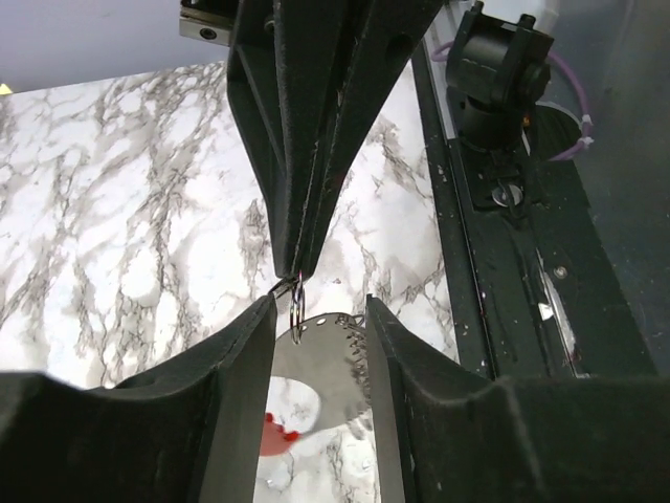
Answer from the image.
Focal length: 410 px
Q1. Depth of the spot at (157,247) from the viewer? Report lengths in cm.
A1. Approximately 47.7 cm.

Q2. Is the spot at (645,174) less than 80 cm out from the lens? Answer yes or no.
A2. Yes.

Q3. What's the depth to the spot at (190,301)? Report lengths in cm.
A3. Approximately 43.3 cm.

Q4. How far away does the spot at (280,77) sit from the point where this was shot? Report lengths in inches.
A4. Approximately 4.3 in.

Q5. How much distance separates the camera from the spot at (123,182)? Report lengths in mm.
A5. Approximately 543 mm.

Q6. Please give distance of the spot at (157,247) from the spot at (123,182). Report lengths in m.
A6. Approximately 0.133 m.

